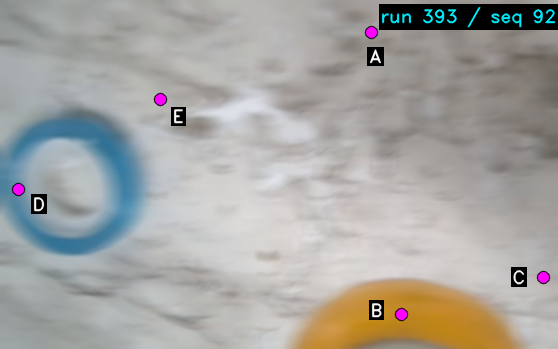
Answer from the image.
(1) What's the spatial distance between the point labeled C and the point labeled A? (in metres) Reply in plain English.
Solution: About 0.120 meters apart.
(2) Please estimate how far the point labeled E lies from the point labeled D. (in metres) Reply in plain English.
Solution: ~0.068 meters
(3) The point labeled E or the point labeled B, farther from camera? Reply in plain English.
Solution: The point labeled E, by depth.
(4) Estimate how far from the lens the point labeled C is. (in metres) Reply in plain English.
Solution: 0.170 meters from the camera.
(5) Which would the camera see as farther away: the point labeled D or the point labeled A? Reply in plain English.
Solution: It's the point labeled D.
